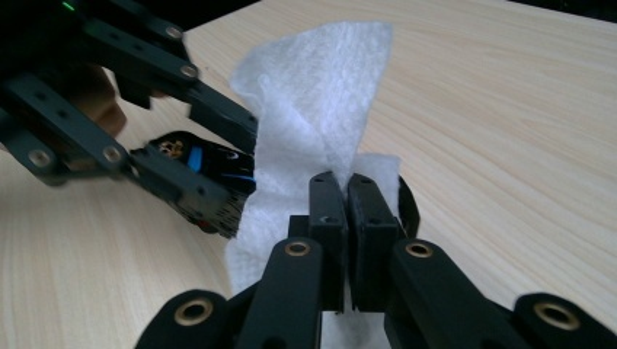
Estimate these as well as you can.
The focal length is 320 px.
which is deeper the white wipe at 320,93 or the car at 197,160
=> car
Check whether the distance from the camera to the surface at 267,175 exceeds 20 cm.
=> nope
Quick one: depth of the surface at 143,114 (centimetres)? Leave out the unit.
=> 30.0
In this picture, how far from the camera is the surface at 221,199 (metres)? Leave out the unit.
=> 0.128
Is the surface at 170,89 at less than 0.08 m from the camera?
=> nope
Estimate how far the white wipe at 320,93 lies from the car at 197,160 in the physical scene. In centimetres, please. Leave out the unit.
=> 7.0
